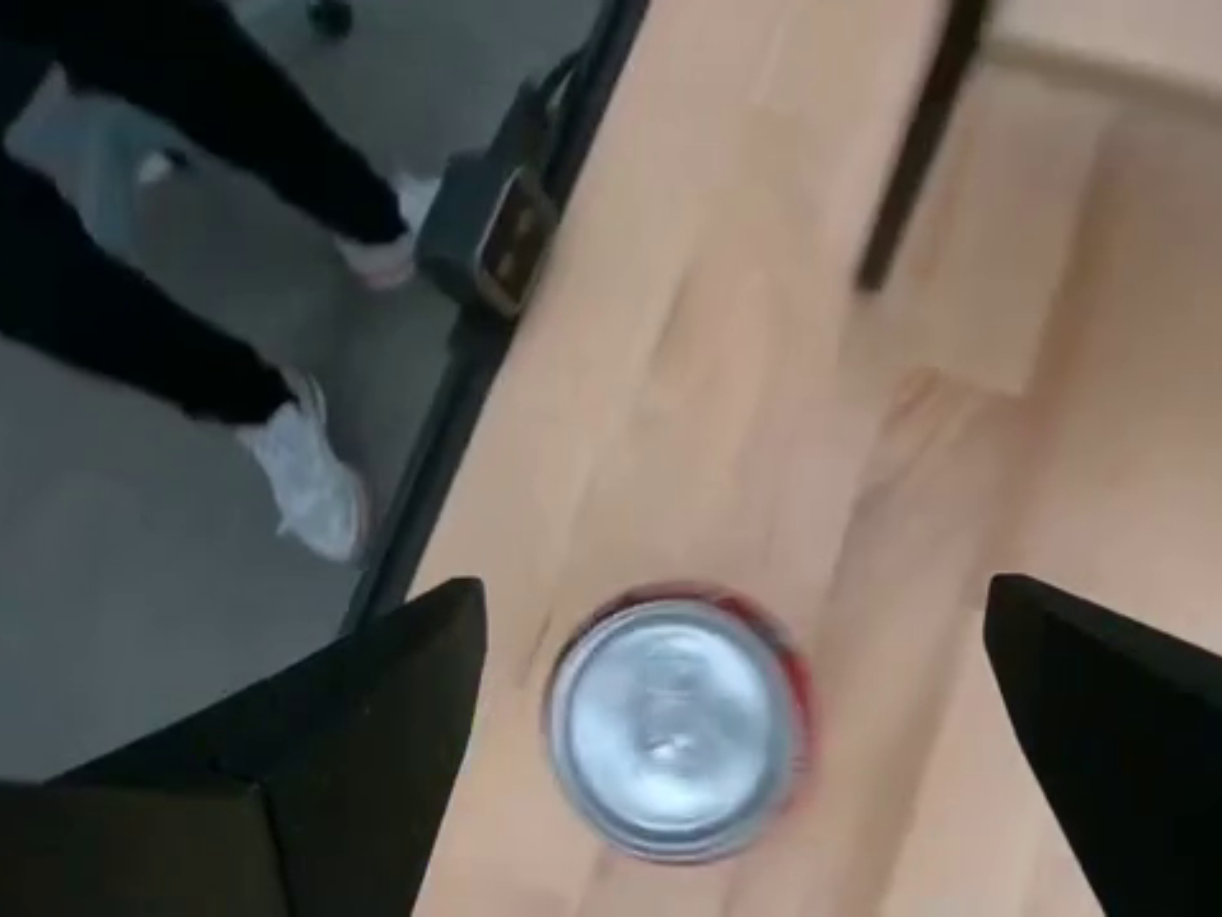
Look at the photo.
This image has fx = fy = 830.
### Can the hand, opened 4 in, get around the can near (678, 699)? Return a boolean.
True

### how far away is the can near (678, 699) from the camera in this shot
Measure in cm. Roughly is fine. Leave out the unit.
18

